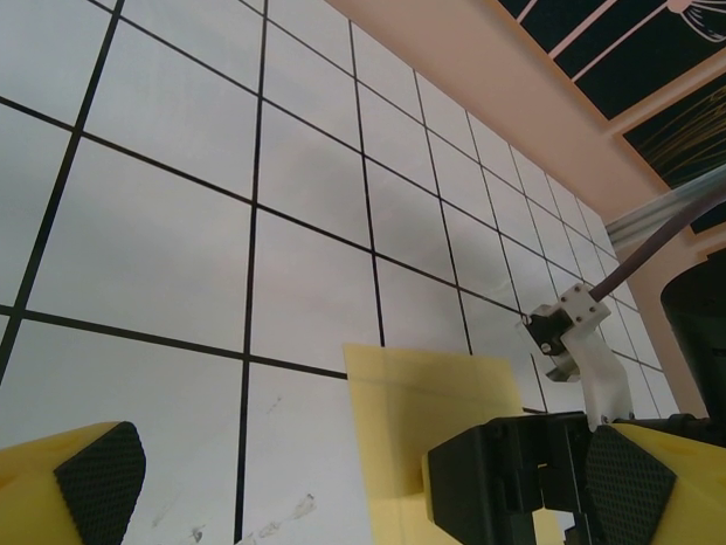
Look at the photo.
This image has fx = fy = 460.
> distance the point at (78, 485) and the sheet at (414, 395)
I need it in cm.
25.1 centimeters
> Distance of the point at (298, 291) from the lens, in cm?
28.0 centimeters
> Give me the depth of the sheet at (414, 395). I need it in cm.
30.8 centimeters
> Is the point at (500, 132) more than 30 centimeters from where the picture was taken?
Yes
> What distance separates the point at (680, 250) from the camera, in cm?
80.7 centimeters
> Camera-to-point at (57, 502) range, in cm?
6.9 centimeters
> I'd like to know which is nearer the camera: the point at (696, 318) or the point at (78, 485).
The point at (78, 485)
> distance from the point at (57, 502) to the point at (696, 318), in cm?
19.7 centimeters
